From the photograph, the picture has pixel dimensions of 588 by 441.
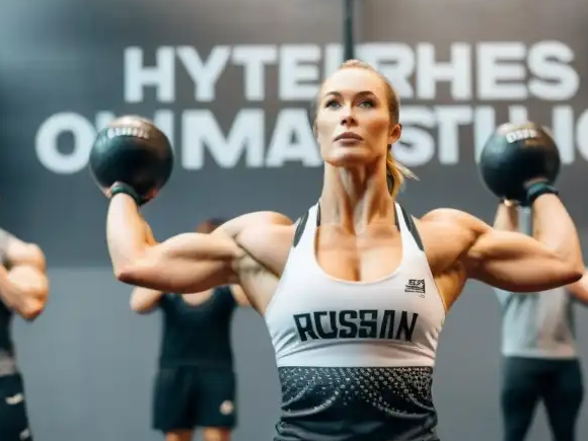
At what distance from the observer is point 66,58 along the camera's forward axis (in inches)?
251

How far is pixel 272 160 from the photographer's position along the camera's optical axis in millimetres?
6243

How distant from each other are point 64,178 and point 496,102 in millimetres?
3004

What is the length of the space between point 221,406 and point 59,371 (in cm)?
235

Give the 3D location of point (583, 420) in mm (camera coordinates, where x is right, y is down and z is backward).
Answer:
(1919, 1324, -5979)

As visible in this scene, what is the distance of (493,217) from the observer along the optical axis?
20.2 feet

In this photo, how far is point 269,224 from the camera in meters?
1.75

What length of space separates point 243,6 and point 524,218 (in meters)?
2.84

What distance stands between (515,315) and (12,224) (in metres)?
3.64

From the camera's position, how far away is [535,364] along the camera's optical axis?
416 cm

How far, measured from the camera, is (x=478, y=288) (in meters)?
6.09

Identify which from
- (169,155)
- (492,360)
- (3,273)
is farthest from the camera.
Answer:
(492,360)

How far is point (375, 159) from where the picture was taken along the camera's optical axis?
65.9 inches

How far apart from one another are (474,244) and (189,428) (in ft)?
9.21

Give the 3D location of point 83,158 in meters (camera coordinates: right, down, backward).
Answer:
(-1.44, -0.42, -6.30)

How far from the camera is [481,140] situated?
242 inches

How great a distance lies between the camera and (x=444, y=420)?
6.01 m

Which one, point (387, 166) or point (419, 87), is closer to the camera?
point (387, 166)

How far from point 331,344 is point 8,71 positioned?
5.35 meters

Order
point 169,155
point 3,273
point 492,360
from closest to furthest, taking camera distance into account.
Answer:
point 169,155 → point 3,273 → point 492,360

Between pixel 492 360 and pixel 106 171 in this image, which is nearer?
pixel 106 171

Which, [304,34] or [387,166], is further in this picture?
[304,34]

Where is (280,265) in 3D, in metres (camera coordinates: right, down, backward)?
(-0.02, 0.08, -1.68)
